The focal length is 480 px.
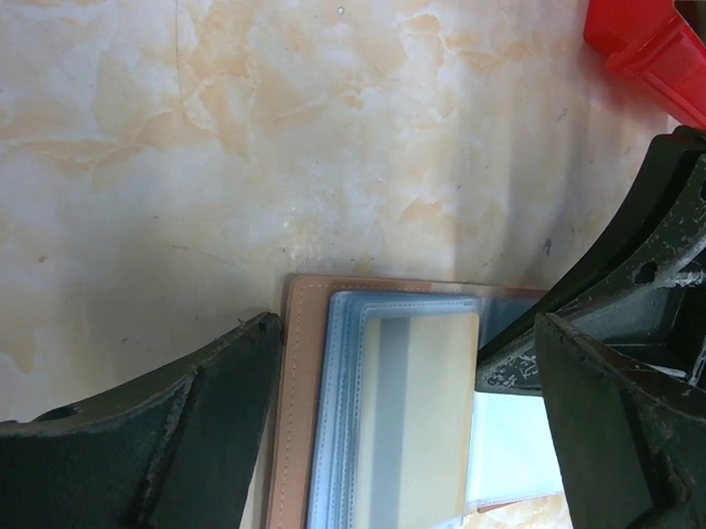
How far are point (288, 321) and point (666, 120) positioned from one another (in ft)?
0.85

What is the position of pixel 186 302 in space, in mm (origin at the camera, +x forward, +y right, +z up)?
(144, -48, -11)

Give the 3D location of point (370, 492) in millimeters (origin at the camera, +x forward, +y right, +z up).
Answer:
(167, 6, -80)

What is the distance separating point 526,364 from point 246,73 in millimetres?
143

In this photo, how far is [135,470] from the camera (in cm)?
7.5

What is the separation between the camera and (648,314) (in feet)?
0.52

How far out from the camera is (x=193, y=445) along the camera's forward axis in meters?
0.09

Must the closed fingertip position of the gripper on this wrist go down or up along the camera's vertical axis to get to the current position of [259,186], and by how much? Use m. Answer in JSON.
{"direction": "up", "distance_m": 0.043}

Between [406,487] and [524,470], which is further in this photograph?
[524,470]

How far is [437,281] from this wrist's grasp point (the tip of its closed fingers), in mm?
46

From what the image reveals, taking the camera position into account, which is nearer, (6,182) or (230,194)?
(6,182)

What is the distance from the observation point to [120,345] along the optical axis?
5.37 inches

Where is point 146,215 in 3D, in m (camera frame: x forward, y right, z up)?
(0.136, -0.056, 0.013)

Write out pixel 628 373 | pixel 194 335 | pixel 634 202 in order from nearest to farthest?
pixel 628 373 < pixel 194 335 < pixel 634 202

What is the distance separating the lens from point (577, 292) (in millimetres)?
174

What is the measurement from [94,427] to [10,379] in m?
0.07

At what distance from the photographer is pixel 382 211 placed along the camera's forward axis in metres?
0.17

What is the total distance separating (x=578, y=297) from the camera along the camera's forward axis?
169 millimetres

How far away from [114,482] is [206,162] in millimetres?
95

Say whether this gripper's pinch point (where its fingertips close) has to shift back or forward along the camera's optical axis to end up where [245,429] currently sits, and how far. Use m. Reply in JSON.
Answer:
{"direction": "back", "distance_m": 0.026}

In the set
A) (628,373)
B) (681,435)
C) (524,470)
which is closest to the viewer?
(681,435)

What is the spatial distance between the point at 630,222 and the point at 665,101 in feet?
0.29

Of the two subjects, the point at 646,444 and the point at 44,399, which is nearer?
the point at 646,444

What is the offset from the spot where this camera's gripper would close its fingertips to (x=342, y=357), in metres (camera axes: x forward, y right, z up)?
(0.011, -0.020, -0.012)

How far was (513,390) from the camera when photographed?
18.8 cm

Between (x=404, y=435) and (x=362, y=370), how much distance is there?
0.03 metres

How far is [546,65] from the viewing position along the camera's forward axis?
210mm
